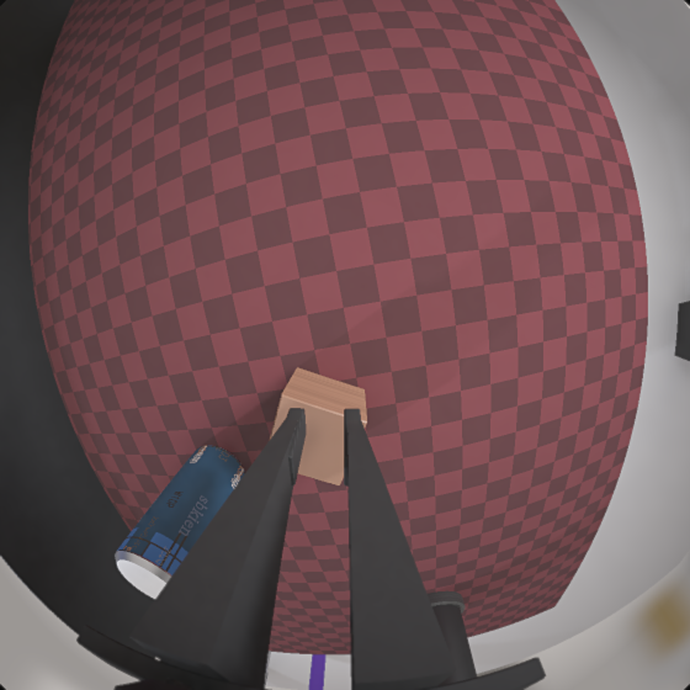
What's the left/right, up/down, in/out move that gets the jaws onto the can located at (178, 518)?
[1] right: 9 cm, down: 7 cm and back: 2 cm [2] left: 9 cm, down: 7 cm and back: 2 cm [3] right: 9 cm, up: 7 cm and back: 2 cm [4] left: 9 cm, up: 7 cm and back: 2 cm
2
lateral/vertical alignment correction for point (412, 343)
[1] right: 6 cm and down: 2 cm [2] right: 6 cm and up: 2 cm [3] left: 6 cm and up: 2 cm [4] left: 6 cm and down: 2 cm
2
Point (335, 56): lateral and vertical shift needed to align the TCP?
[1] right: 0 cm and up: 25 cm [2] right: 0 cm and down: 25 cm
1
Work out how far the gripper fingertips are from the cube located at (320, 420). No need to be exact.
2 cm
Give the depth of point (335, 56) relative to the camera.
[1] 16 cm [2] 8 cm
1
Give me the depth of point (95, 367).
[1] 14 cm [2] 22 cm
2
Which way should I jog the tool to line it up with point (95, 367), left or right?
[1] right [2] left
2
Along the gripper's pointing direction, how far is the fingertip plane from point (412, 343)?
[1] 7 cm [2] 3 cm
1
